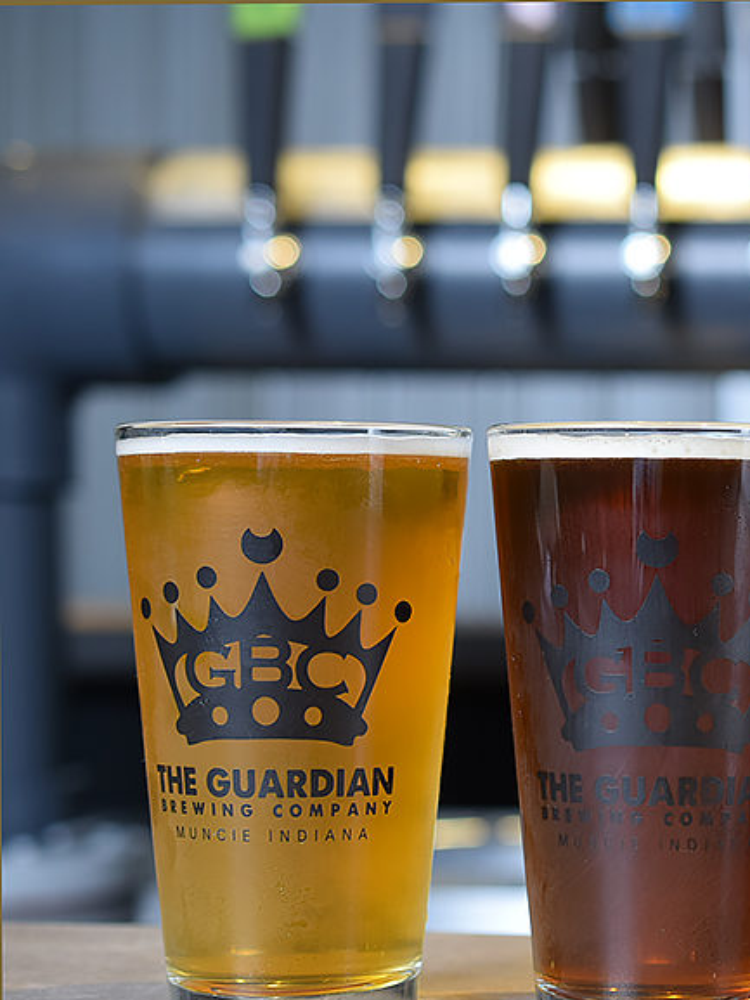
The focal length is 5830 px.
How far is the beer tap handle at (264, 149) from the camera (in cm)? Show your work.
Edge pixels: (266, 3), (266, 298)
Real size ≈ 10.4 cm
Apparent size = 298 - 3 = 295 px
Depth = focal length × real size / apparent size = 5830 × 10.4 / 295 = 205.5 cm
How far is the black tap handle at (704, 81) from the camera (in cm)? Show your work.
Edge pixels: (706, 2), (706, 142)
Real size ≈ 5.5 cm
Apparent size = 142 - 2 = 140 px
Depth = focal length × real size / apparent size = 5830 × 5.5 / 140 = 229.0 cm
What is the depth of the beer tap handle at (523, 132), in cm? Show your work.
Edge pixels: (530, 3), (519, 294)
Real size ≈ 10.2 cm
Apparent size = √((530 - 519)² + (294 - 3)²) = 291 px
Depth = focal length × real size / apparent size = 5830 × 10.2 / 291 = 204.4 cm
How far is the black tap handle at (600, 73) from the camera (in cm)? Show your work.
Edge pixels: (592, 2), (602, 143)
Real size ≈ 5.4 cm
Apparent size = √((602 - 592)² + (143 - 2)²) = 141 px
Depth = focal length × real size / apparent size = 5830 × 5.4 / 141 = 223.3 cm
